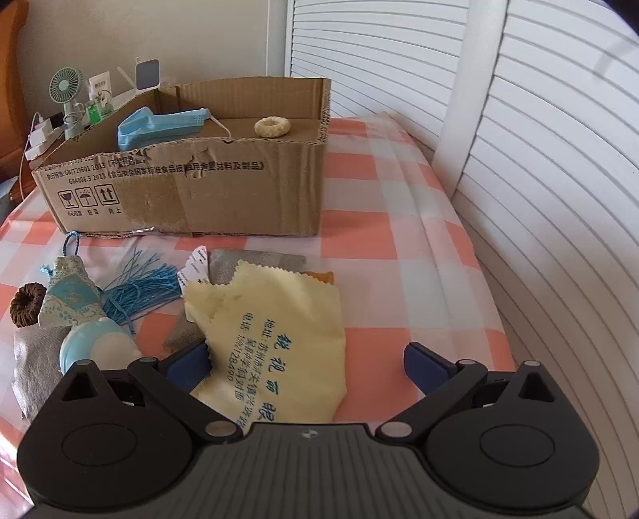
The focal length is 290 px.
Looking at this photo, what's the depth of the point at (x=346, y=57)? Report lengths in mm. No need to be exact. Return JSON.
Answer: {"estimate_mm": 505}
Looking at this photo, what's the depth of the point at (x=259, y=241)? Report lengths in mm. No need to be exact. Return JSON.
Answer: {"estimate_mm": 219}
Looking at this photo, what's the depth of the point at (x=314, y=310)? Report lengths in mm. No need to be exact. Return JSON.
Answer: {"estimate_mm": 162}
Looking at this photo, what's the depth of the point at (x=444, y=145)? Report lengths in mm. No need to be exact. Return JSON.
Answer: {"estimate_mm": 314}
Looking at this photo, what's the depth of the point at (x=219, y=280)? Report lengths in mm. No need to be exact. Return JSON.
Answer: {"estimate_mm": 176}
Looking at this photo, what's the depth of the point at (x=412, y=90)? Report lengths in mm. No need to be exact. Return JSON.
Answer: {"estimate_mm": 377}
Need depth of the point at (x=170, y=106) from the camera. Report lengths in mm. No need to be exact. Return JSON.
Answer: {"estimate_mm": 352}
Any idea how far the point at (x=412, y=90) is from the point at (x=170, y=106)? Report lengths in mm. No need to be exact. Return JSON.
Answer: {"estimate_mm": 364}
